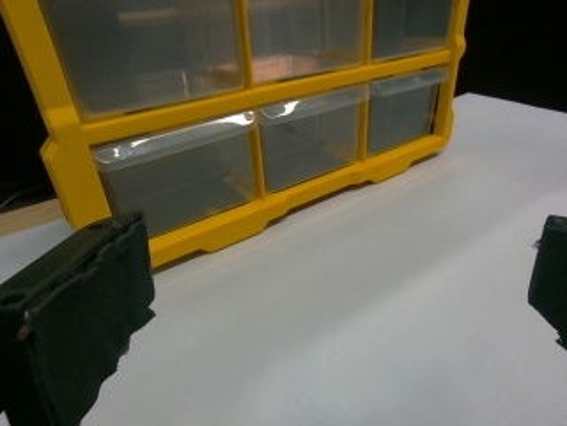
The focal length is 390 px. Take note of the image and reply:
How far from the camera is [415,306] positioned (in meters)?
0.258

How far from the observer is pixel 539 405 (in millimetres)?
192

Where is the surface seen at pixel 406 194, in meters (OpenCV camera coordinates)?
(0.126, -0.019, 0.386)

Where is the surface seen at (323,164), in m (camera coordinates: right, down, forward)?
(0.039, -0.047, 0.371)

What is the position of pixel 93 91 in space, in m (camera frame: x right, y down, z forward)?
(-0.115, -0.073, 0.238)

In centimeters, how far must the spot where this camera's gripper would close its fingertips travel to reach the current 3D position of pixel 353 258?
19.9

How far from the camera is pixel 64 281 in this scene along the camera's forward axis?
2.64 inches

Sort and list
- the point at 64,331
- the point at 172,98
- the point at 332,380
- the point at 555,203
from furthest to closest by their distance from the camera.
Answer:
the point at 555,203, the point at 172,98, the point at 332,380, the point at 64,331

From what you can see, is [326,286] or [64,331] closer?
[64,331]

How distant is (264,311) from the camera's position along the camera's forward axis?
0.264 metres

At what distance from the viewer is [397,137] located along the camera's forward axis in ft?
1.366

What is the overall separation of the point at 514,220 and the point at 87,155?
1.127ft

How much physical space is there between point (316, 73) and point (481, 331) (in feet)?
0.761

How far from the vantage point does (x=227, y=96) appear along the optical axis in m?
0.282

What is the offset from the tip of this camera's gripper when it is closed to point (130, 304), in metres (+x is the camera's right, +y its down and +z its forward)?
(-0.049, 0.012, -0.029)

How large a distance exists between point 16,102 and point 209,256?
190.2 centimetres

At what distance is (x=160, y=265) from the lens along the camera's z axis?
314mm

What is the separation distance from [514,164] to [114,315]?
0.468 meters

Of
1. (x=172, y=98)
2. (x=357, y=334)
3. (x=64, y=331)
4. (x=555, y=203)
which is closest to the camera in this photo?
(x=64, y=331)

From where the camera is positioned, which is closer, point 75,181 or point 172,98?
point 75,181

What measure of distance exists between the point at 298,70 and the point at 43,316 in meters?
0.289

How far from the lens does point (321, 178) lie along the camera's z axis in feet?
1.220

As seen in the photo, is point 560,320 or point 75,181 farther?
point 75,181

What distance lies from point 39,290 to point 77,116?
0.652 ft

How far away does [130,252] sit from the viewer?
0.085 metres

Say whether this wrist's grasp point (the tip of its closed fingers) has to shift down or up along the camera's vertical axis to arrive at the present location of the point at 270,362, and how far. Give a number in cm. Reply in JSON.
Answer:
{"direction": "down", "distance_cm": 8.1}

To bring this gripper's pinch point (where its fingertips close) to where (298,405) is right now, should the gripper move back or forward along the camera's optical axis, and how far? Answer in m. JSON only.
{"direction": "forward", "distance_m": 0.091}
